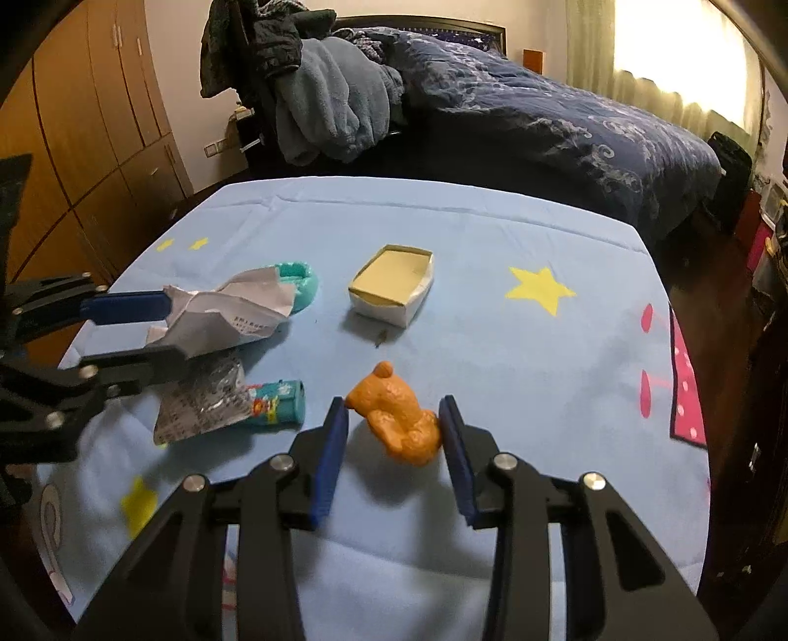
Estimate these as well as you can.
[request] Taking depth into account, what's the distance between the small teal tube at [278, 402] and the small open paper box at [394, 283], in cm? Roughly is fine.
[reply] 9 centimeters
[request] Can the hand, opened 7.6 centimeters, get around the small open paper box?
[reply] yes
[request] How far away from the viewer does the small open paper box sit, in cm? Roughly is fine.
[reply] 17 centimeters
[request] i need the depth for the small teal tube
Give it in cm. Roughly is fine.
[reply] 14 centimeters
